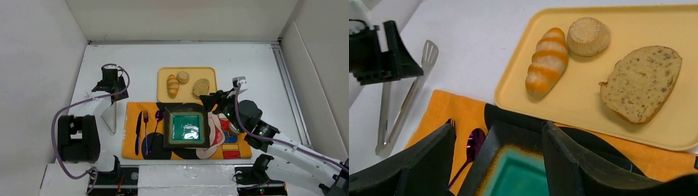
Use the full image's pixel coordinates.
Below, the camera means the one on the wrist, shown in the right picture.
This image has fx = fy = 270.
I need to center on the yellow tray located at [696, 30]. Shift left or right?
=> Right.
How far to go forward till I'm level with the yellow tray located at [696, 30]?
=> 8.4 inches.
